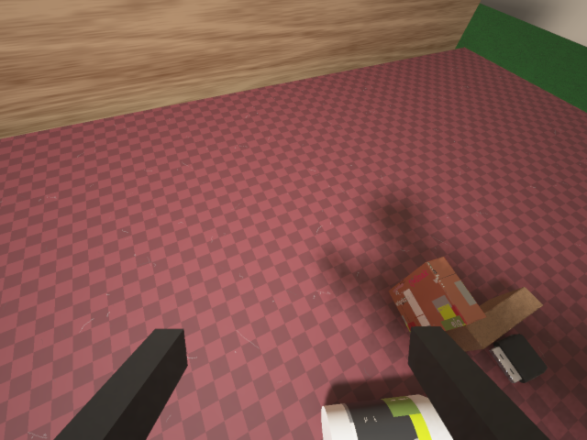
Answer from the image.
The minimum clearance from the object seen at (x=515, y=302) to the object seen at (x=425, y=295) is 0.7 centimetres.
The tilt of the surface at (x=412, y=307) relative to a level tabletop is 90 deg.
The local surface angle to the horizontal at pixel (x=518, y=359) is 1 deg.
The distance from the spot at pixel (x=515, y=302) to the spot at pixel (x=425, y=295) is 9.1 centimetres.
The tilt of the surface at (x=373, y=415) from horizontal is 43 deg.
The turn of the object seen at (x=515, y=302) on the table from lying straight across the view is 26 deg.
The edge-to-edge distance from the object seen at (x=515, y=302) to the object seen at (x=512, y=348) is 1.2 centimetres.
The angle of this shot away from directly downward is 33 deg.
